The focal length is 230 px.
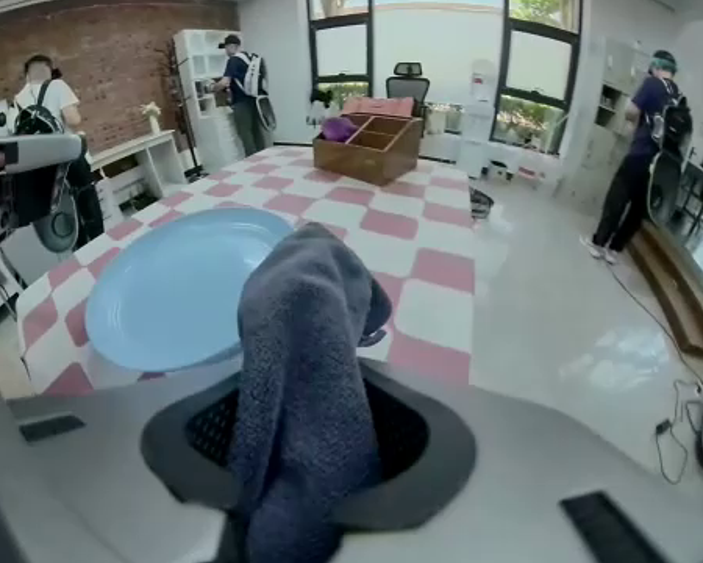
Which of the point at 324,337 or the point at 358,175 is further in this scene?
the point at 358,175

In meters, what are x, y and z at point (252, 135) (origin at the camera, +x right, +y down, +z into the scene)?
(-1.245, -1.860, 2.475)

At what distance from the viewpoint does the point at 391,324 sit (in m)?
0.223

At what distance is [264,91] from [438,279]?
315.6 centimetres

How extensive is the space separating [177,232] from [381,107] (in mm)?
2240

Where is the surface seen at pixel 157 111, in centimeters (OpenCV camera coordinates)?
(-204.8, -176.1, 158.3)

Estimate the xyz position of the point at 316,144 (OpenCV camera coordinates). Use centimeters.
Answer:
(-7.3, -30.5, 46.8)

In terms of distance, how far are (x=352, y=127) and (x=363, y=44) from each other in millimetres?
3351

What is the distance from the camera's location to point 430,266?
0.920ft

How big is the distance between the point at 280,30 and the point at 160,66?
1.785 meters

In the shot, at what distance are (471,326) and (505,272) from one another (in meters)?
1.583

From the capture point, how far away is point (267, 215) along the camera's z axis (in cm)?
29.0

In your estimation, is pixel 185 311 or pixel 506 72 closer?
pixel 185 311

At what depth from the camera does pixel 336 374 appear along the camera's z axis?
0.257 ft

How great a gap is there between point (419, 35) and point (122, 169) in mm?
4017

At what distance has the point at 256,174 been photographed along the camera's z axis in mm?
490

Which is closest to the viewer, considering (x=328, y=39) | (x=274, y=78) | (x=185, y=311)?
(x=185, y=311)

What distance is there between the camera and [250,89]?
1.967 m

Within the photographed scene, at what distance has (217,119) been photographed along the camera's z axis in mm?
2118

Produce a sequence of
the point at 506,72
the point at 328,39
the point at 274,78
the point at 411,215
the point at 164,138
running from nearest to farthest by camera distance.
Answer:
the point at 411,215 < the point at 164,138 < the point at 506,72 < the point at 328,39 < the point at 274,78

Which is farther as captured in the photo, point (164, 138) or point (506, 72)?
point (506, 72)

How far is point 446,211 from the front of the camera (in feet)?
1.231

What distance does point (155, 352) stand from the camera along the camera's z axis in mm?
167
